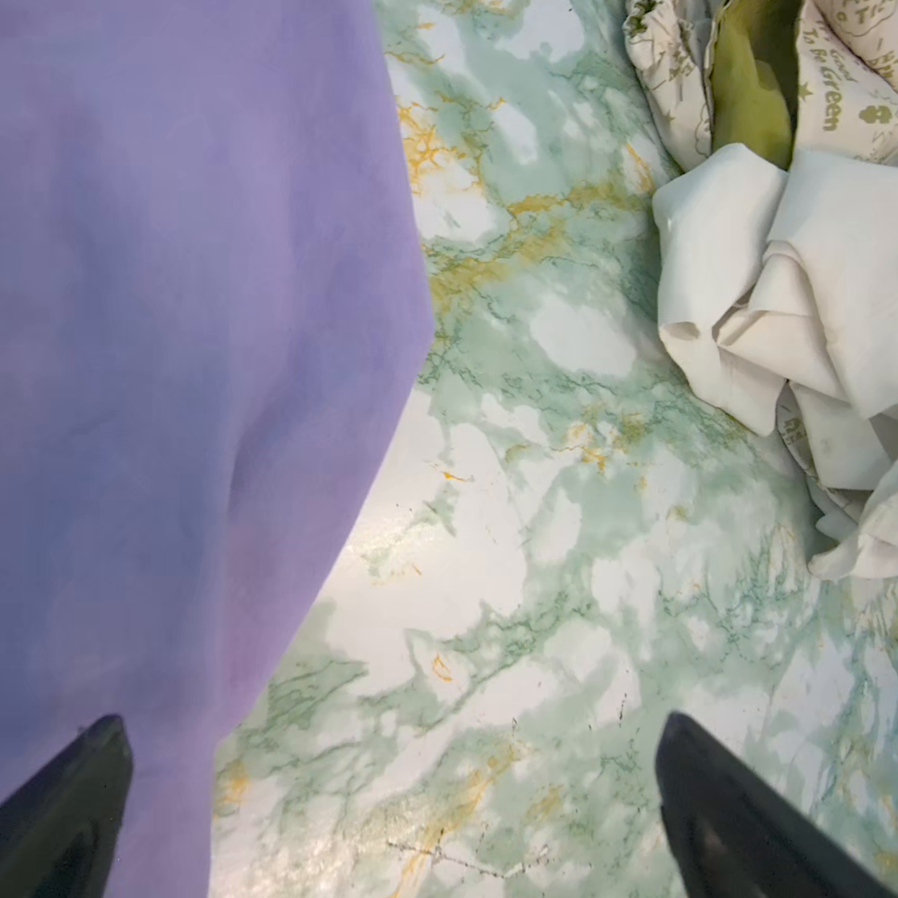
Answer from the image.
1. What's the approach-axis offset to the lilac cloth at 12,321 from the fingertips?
Estimated 0.058m.
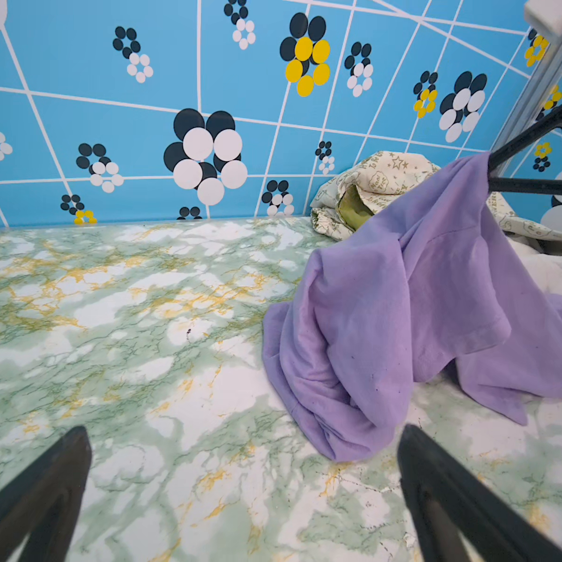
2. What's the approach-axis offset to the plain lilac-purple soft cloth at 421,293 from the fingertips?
Estimated 0.193m.
